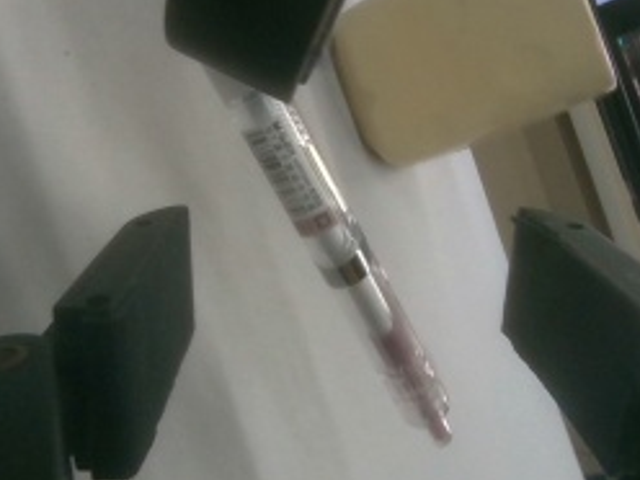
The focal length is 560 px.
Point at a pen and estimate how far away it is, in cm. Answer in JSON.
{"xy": [274, 132], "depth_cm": 10.0}
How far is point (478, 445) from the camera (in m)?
0.288
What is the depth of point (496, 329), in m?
0.381
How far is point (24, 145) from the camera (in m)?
0.121
